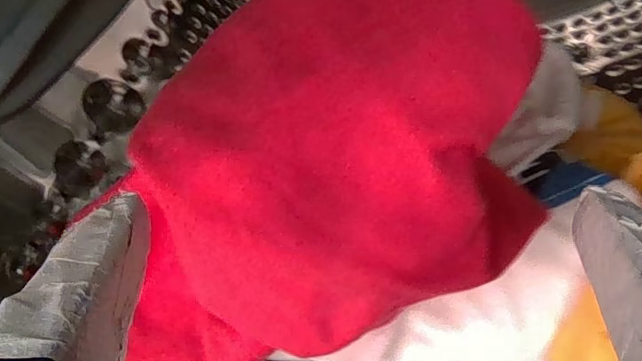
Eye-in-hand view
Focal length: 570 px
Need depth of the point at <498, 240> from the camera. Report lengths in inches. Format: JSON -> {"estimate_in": 7.6}
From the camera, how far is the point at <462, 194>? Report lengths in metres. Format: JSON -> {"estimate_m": 0.184}
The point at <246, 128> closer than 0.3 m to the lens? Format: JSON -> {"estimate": true}
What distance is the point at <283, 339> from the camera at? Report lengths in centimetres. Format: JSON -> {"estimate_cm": 18.4}
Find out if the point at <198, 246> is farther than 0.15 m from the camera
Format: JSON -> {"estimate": true}
